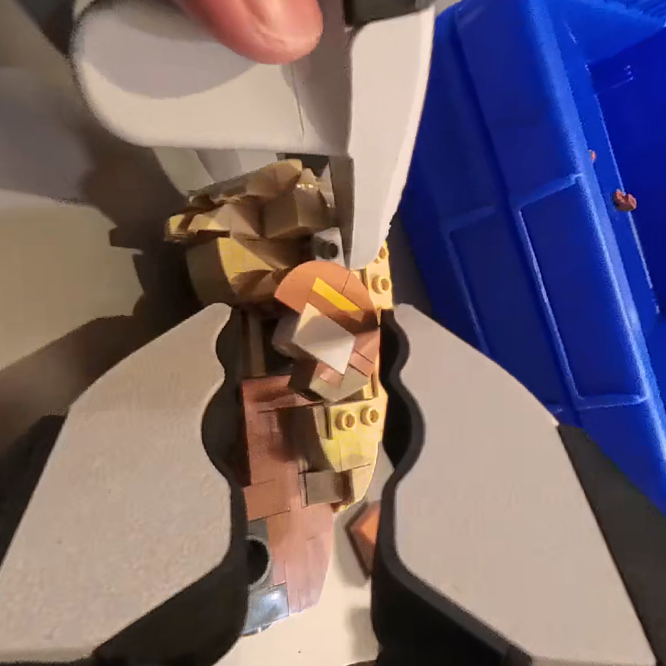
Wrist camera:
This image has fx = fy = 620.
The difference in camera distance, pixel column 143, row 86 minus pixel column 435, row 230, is -13.3 centimeters.
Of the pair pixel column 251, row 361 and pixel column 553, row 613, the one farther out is pixel column 251, row 361.
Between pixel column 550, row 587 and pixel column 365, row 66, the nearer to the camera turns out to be pixel column 550, row 587.
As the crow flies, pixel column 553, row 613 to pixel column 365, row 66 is 8.7 centimeters.
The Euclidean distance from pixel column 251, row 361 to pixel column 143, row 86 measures 6.1 centimeters.
